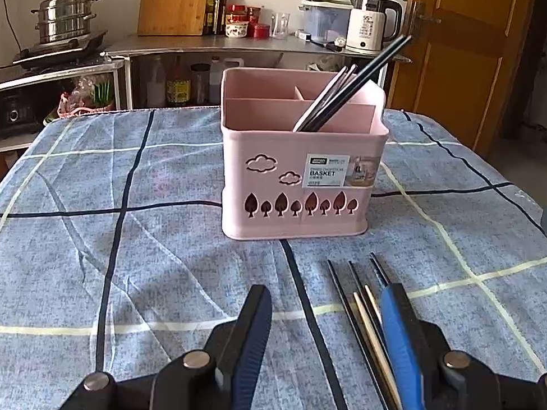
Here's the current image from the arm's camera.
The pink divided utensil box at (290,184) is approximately 13.7 cm in width.
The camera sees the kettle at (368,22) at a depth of 118.6 cm.
